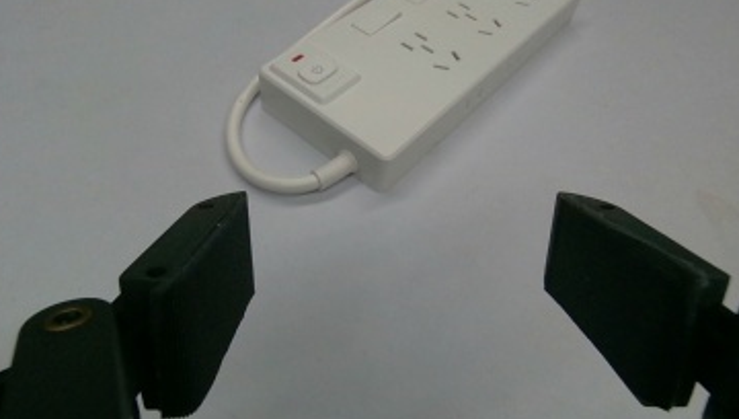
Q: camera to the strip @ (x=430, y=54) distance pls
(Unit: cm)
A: approx. 24 centimeters
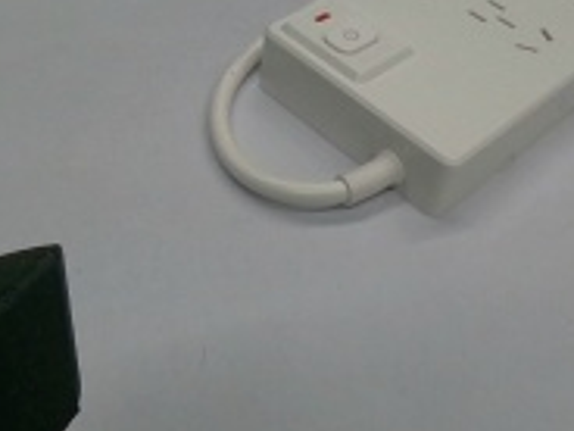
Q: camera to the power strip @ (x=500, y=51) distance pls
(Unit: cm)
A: approx. 24 centimeters
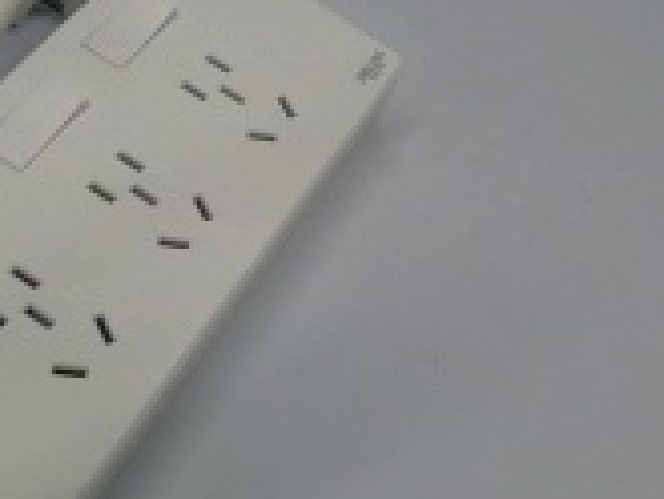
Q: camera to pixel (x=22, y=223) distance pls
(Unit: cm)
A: approx. 21 centimeters
